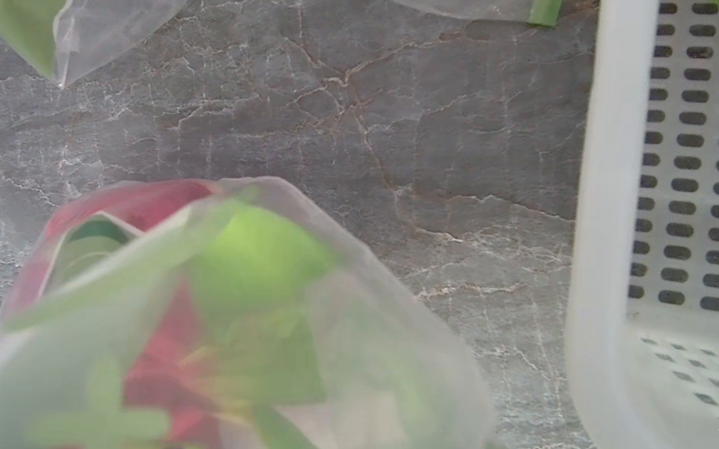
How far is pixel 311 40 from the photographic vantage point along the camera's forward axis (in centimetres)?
24.6

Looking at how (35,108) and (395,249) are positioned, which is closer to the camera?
(395,249)

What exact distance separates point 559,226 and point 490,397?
0.085m

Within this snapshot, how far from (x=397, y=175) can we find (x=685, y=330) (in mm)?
142

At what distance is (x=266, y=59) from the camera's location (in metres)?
0.250

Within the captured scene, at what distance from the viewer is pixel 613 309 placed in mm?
119

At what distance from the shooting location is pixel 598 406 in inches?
4.63

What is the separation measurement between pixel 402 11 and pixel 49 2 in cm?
17.6

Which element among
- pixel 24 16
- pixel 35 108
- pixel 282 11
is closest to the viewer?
pixel 24 16

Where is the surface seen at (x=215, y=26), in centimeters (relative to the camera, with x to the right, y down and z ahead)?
(-8.9, -11.2, 25.6)

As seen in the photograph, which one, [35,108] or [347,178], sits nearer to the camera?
[347,178]

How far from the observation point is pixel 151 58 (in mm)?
262

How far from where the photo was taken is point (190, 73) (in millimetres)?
257

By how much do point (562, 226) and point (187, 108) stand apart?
217mm

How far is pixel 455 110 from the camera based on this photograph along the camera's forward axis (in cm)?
23.2

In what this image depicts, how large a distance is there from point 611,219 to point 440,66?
0.457ft

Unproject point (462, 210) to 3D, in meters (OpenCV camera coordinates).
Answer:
(0.051, -0.007, 0.228)

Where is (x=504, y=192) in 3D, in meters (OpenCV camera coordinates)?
(0.071, -0.015, 0.226)

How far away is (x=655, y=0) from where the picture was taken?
0.403 ft

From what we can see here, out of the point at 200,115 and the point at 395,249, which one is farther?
the point at 200,115

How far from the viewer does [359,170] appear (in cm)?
23.7

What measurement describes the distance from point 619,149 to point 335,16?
0.174 m

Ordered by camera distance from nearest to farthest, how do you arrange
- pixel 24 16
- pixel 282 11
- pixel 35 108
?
1. pixel 24 16
2. pixel 282 11
3. pixel 35 108
